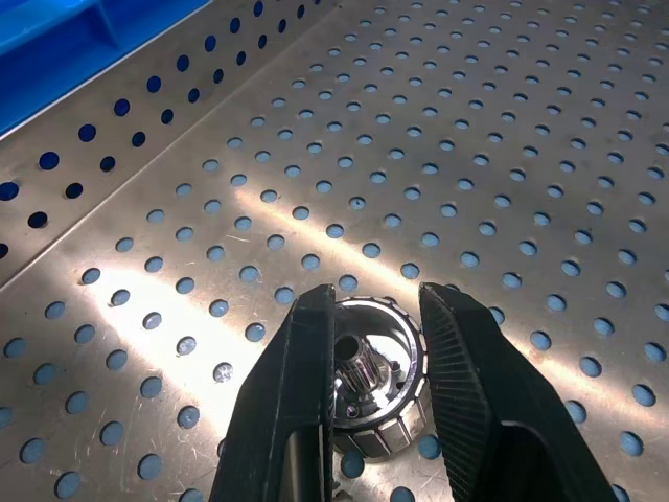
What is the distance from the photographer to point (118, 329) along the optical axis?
5.45 inches

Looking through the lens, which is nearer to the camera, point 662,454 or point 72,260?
point 662,454

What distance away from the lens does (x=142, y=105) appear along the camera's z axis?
0.524 ft

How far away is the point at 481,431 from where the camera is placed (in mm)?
62

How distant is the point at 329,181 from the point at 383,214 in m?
0.03

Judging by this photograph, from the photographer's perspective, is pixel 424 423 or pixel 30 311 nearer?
pixel 424 423

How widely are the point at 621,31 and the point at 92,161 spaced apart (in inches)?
10.95

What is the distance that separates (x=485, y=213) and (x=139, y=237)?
0.14 metres

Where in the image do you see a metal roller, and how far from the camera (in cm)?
(374, 385), 10.4 cm

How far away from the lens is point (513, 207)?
0.17 metres

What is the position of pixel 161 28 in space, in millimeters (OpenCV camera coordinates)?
(-65, -87, 158)

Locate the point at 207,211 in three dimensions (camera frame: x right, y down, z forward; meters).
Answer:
(-0.049, -0.016, 0.164)

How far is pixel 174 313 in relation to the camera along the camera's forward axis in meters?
0.14

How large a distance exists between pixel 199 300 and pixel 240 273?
0.057 feet

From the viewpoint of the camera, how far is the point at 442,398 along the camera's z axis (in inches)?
3.23

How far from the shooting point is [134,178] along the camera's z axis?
0.565ft

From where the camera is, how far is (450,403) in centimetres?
7.6

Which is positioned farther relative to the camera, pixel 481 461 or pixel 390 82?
pixel 390 82
